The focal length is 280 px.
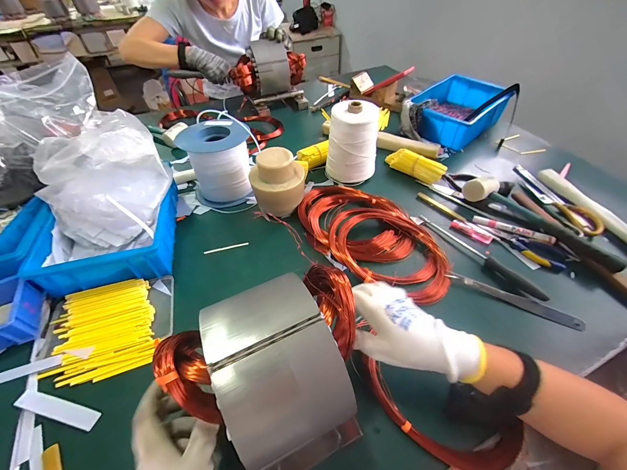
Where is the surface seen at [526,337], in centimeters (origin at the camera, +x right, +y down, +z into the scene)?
(34.0, 16.4, 45.0)

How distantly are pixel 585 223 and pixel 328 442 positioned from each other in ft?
2.200

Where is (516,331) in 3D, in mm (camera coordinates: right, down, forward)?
(328, 156, 454)

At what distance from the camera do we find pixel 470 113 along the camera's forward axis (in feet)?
2.880

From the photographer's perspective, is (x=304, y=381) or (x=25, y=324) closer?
(x=304, y=381)

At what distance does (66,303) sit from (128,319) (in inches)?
4.64

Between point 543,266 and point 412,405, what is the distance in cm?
36.0

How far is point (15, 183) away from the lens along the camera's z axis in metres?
0.517

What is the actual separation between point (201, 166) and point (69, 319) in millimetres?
356

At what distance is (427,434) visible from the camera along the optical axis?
36.5 cm

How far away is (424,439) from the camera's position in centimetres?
34.0

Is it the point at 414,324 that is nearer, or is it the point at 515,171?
the point at 414,324

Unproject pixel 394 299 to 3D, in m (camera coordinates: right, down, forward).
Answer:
(0.101, 0.081, 0.352)

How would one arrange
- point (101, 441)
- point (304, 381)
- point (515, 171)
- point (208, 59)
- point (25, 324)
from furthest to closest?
point (208, 59), point (515, 171), point (25, 324), point (101, 441), point (304, 381)

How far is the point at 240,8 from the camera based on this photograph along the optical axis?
39.92 inches

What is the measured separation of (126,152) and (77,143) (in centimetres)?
6.2

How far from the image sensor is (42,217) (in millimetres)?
487

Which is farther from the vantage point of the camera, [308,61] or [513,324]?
[308,61]

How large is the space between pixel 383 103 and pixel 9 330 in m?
1.056

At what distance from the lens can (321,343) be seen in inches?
9.29

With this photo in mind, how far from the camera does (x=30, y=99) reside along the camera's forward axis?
531 mm

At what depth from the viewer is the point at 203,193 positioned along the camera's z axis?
64.9cm

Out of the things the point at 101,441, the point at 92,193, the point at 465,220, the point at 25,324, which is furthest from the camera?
the point at 465,220
